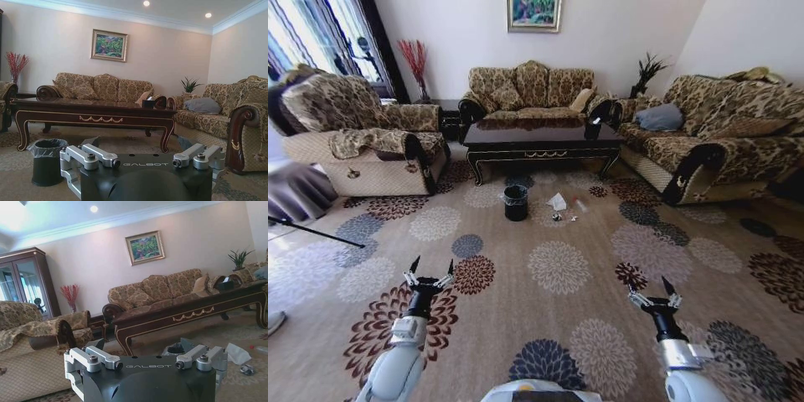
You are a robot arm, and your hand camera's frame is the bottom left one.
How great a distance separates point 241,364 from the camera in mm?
1237

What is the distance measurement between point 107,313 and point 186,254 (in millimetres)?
2335

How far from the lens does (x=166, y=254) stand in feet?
12.451

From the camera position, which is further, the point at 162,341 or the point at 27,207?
the point at 27,207

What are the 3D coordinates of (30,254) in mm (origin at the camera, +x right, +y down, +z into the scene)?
(-2013, -965, 3170)

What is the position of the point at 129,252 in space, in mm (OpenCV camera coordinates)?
(-127, -1161, 3723)

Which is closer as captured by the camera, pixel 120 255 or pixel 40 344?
pixel 40 344

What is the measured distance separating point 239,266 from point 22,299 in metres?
4.596

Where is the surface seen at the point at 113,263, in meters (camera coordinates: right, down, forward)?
(-0.475, -0.904, 3.717)

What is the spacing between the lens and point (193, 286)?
136.49 inches

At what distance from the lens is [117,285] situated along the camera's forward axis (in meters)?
3.737

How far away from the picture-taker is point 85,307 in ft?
12.108

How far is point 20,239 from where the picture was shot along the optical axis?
355.7 centimetres

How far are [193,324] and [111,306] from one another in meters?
1.389

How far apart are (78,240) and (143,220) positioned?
153.5cm

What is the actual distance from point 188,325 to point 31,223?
11.553ft

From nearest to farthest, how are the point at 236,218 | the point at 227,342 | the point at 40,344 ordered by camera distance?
the point at 40,344
the point at 227,342
the point at 236,218

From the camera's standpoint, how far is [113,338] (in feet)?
9.904

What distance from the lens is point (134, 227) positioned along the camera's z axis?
12.214 ft

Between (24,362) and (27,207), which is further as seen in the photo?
(27,207)

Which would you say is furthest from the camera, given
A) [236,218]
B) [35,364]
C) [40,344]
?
[236,218]

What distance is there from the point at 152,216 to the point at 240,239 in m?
2.154

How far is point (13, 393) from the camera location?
1.406 m
